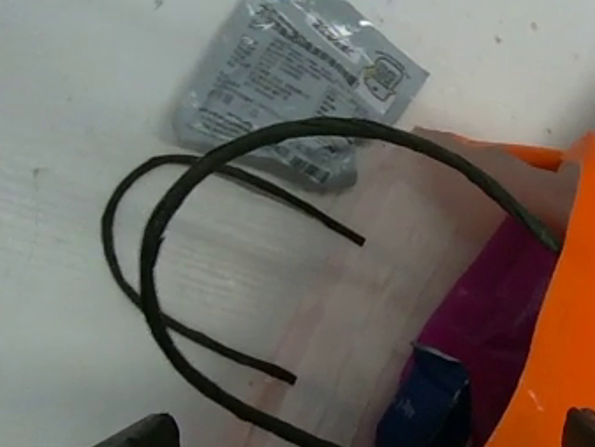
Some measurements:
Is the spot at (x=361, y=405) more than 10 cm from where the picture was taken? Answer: yes
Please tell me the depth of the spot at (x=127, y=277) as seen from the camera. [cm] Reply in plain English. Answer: The range from the camera to the spot at (x=127, y=277) is 30.3 cm.
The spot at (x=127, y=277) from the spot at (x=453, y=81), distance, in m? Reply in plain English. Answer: The direct distance between the spot at (x=127, y=277) and the spot at (x=453, y=81) works out to 0.189 m.
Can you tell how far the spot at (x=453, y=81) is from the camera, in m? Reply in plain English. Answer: The distance between the lens and the spot at (x=453, y=81) is 0.360 m.
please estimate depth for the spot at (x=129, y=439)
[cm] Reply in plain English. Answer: Along the camera's viewing axis, the spot at (x=129, y=439) is 12.6 cm out.
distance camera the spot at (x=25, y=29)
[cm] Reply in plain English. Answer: The spot at (x=25, y=29) sits 30.2 cm from the camera.
